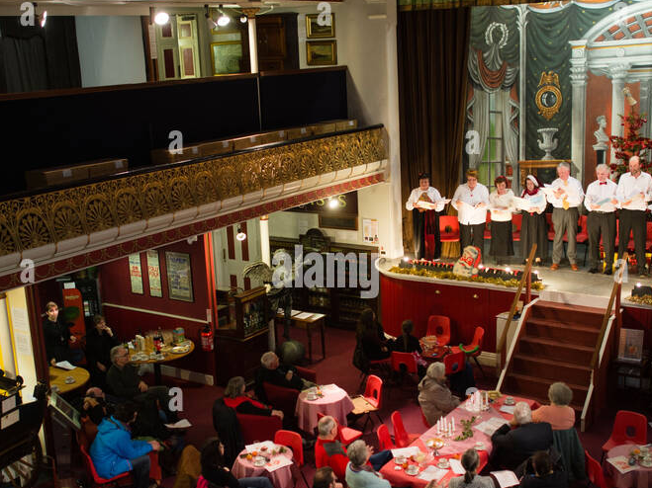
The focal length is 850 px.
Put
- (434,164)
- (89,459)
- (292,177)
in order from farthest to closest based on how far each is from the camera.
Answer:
1. (434,164)
2. (292,177)
3. (89,459)

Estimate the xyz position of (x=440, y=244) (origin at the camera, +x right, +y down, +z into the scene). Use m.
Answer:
(2.13, 0.02, 15.88)

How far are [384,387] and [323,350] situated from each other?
194 centimetres

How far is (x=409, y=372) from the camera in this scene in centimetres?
1285

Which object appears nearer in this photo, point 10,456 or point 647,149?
point 10,456

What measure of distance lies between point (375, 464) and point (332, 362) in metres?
5.56

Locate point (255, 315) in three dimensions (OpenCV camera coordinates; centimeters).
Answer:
(-112, 115, 1354)

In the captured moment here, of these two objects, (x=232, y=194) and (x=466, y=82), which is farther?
(x=466, y=82)

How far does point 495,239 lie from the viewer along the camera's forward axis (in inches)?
587

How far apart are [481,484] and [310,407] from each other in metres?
3.73

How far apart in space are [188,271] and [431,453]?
19.4ft

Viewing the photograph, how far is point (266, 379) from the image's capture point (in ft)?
37.1

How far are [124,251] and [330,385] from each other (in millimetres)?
3328

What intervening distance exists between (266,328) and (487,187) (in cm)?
520

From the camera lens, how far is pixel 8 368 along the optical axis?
11.2 m

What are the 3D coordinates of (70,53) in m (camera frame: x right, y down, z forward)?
(-5.34, -3.95, 18.23)

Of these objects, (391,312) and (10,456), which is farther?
(391,312)

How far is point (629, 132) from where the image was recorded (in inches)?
578

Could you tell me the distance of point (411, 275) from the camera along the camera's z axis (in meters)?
14.8

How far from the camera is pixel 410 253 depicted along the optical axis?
53.0 feet

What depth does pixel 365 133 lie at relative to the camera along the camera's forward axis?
50.4 ft

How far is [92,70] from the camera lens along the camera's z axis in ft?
60.0

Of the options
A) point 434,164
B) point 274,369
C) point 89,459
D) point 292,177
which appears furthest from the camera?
point 434,164
